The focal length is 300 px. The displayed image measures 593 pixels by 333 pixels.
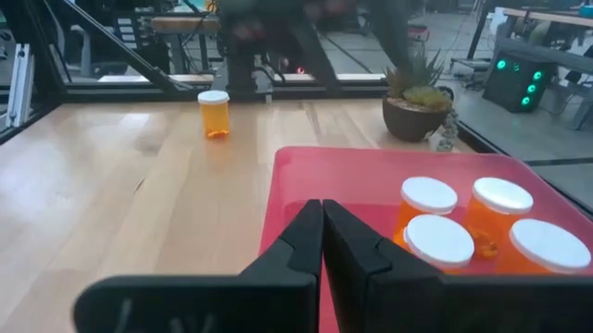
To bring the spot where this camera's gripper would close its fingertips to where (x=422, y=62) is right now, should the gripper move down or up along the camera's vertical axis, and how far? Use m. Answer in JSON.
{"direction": "up", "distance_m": 0.180}

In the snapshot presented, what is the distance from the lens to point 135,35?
5.494 feet

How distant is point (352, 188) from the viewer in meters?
0.33

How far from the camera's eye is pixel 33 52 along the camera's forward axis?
50.6 centimetres

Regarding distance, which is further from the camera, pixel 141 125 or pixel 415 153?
pixel 141 125

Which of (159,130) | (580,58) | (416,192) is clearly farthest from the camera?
(580,58)

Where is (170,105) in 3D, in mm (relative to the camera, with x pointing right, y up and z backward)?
(-236, 113, -565)

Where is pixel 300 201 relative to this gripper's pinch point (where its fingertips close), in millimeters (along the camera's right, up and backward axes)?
(-4, -22, -229)

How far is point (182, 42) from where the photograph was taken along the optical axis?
1.69m

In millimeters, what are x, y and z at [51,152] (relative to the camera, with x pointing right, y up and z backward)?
(-339, 18, -412)

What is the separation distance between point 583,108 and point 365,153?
3.63 meters

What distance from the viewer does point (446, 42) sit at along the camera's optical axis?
4.16 metres

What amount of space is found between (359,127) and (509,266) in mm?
328

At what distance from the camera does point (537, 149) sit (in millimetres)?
2342

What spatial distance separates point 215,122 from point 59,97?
1.098ft

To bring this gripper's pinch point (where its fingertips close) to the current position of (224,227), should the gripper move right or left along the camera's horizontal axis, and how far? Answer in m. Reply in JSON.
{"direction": "left", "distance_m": 0.082}

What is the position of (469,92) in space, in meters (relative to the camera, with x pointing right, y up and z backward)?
(2.021, 0.836, -3.420)

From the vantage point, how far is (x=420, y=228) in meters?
0.22

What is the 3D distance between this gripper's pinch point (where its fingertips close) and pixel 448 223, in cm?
15.4

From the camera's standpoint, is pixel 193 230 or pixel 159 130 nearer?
pixel 193 230

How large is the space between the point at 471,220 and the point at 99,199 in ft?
1.28

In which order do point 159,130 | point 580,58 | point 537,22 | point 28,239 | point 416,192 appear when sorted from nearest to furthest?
point 416,192 → point 28,239 → point 159,130 → point 580,58 → point 537,22

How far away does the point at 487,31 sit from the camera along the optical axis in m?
3.56

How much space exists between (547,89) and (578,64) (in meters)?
0.35

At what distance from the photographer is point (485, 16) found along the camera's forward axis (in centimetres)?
356.3

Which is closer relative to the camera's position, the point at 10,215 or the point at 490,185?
the point at 490,185

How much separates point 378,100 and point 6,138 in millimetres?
644
